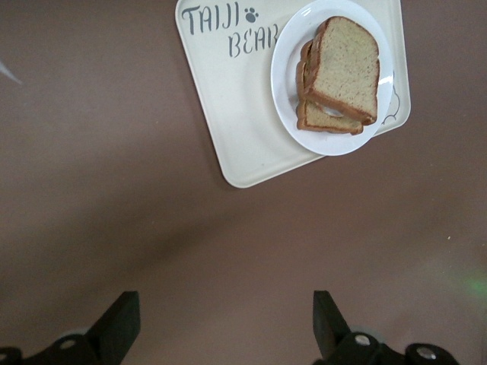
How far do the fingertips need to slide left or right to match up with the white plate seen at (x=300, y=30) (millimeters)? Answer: 86 millimetres to the right
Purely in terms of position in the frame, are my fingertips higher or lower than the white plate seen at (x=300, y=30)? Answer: lower
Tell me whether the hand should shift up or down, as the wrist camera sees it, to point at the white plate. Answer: up
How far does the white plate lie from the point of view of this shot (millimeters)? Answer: 410 millimetres
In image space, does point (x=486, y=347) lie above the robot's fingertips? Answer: no
